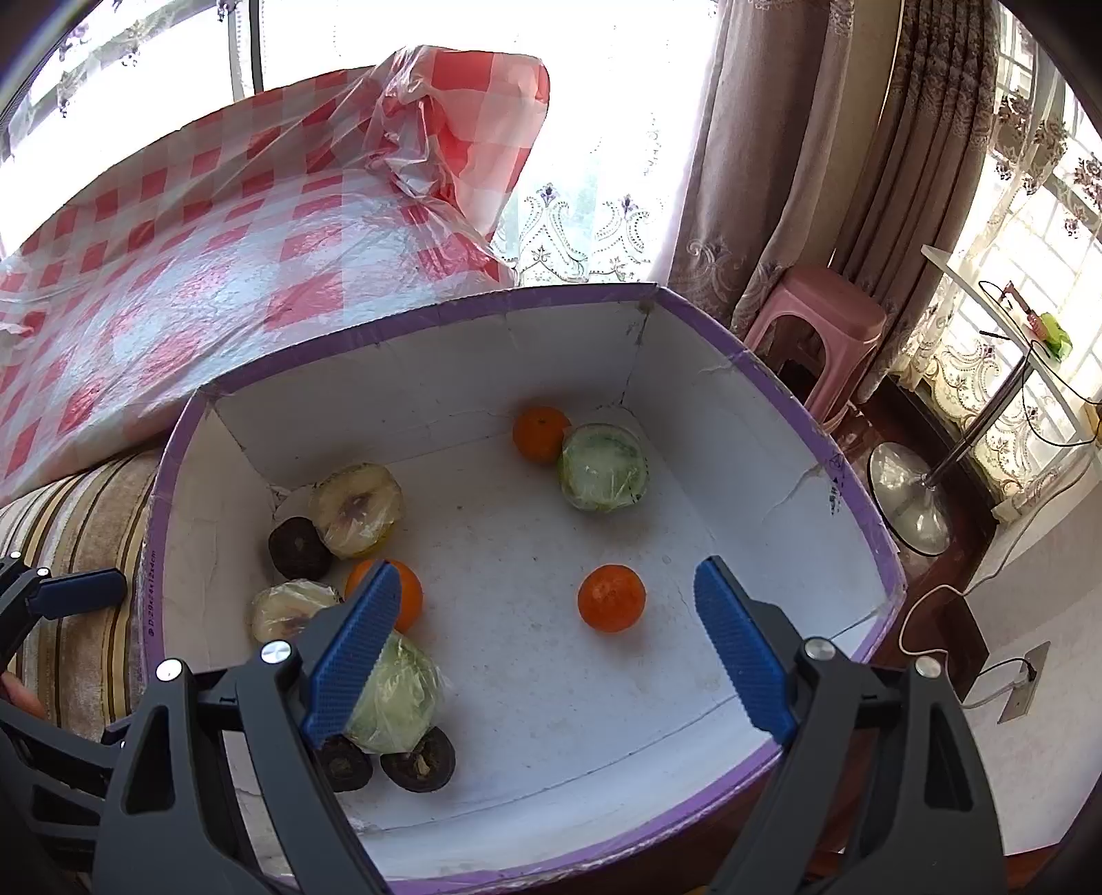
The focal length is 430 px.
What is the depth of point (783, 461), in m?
0.214
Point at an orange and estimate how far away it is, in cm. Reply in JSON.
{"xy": [610, 595], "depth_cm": 21.6}
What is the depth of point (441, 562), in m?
0.253
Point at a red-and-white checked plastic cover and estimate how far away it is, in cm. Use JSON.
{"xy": [327, 203], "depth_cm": 35.7}
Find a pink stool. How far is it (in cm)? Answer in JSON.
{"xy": [844, 315], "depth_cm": 76.0}
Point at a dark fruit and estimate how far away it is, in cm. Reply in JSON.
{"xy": [422, 769], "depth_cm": 15.8}
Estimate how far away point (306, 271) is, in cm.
26.0
